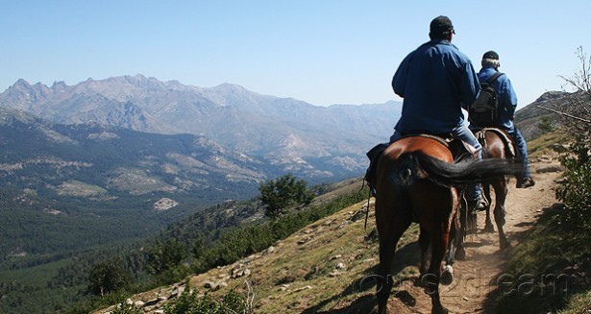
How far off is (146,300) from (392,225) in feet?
62.5

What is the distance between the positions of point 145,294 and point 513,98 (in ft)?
68.0

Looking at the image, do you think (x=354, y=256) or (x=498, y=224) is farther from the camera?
(x=354, y=256)

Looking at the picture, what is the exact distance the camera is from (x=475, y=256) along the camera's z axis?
901 centimetres

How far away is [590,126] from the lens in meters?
9.88

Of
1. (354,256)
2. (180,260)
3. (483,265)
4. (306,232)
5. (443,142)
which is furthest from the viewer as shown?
(180,260)

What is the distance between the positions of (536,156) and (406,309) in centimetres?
1799

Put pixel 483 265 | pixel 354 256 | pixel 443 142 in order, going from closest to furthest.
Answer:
1. pixel 443 142
2. pixel 483 265
3. pixel 354 256

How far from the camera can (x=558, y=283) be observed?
21.5 feet

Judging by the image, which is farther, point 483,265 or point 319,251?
point 319,251

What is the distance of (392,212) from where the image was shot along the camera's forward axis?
5328 mm

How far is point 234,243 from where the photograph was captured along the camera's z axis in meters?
32.2

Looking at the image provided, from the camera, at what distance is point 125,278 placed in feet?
254

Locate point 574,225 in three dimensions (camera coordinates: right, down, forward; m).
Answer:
(4.95, 1.21, 7.91)

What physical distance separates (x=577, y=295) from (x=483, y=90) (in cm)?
440

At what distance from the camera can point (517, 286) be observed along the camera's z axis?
7.04m

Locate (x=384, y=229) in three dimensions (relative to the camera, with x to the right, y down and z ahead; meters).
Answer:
(1.10, 0.88, 5.46)

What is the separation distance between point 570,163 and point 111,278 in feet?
261

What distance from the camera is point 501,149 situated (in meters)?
8.71

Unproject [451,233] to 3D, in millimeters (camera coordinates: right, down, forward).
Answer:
(2115, 1044, 6059)

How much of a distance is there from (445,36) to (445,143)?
1.55 metres

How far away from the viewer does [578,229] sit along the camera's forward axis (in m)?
7.72

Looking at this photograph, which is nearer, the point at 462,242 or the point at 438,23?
the point at 438,23
